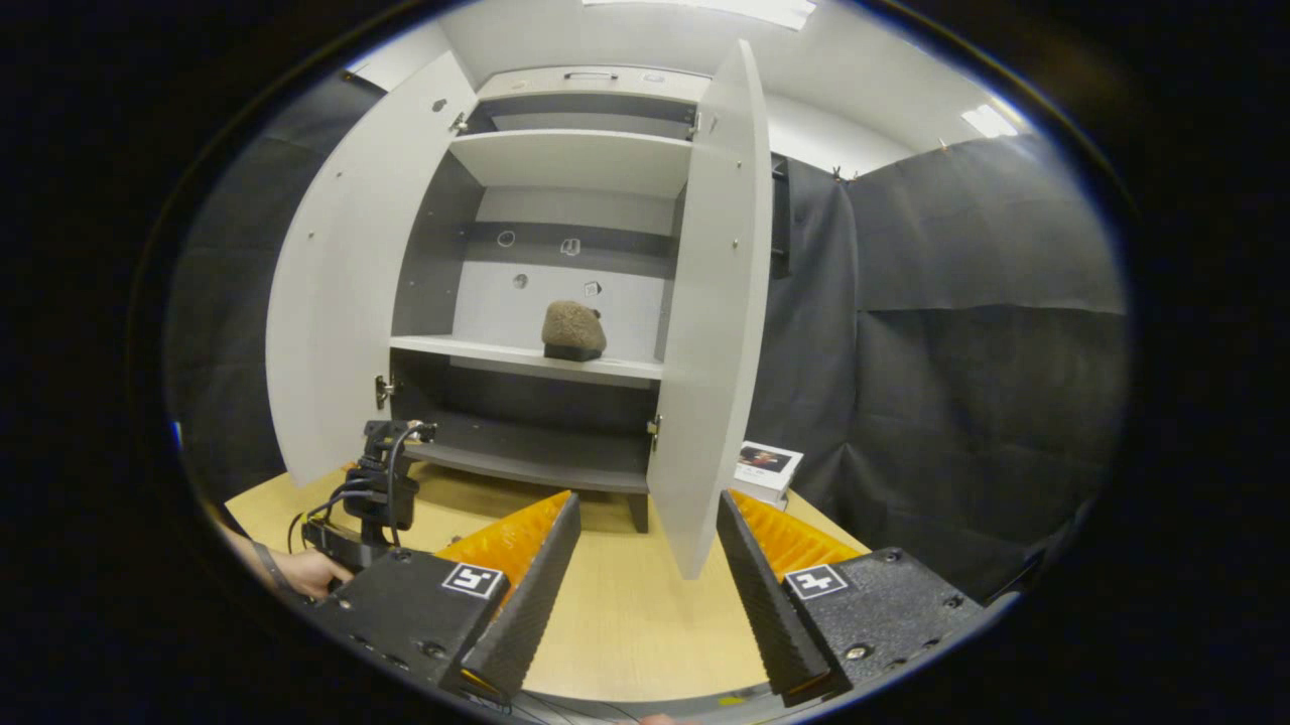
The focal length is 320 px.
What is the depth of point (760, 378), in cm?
105.4
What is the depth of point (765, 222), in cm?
19.9
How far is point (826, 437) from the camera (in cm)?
105.3
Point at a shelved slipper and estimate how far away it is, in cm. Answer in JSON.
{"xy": [573, 331], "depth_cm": 40.0}
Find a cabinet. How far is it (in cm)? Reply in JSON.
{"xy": [564, 160], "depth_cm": 50.5}
